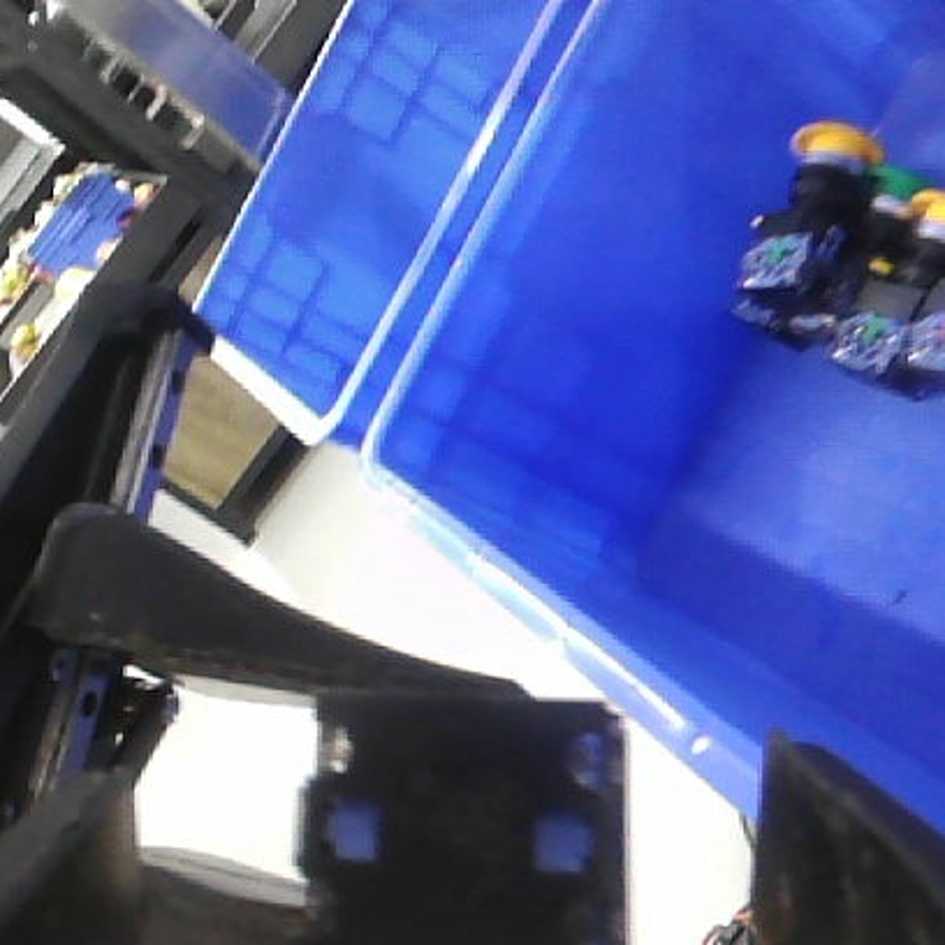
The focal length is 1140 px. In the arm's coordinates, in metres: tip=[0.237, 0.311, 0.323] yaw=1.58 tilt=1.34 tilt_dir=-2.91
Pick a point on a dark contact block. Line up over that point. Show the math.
Dark contact block: pixel (466, 846)
Going straight down, the gripper lands at: (460, 847)
Error right in the picture ≈ 0.000 m
Error up in the picture ≈ 0.001 m
Picture right, in the arm's axes = (cos(yaw), sin(yaw)) = (cos(1.58), sin(1.58)) = (-0.009, 1.000)
Picture up, in the arm's axes = (-sin(yaw), cos(yaw)) = (-1.000, -0.009)
Move = error right × picture right + error up × picture up = 0.000 × (-0.009, 1.000) + 0.001 × (-1.000, -0.009) = (-0.001, 0.000) m
Target = tip + move = (0.237, 0.311) + (-0.001, 0.000) = (0.236, 0.311) m
Distance to move = √((-0.001)² + 0.000²) = 0.001 m
Lined up before moving (within 0.02 m)? 0.001 < 0.02, so yes
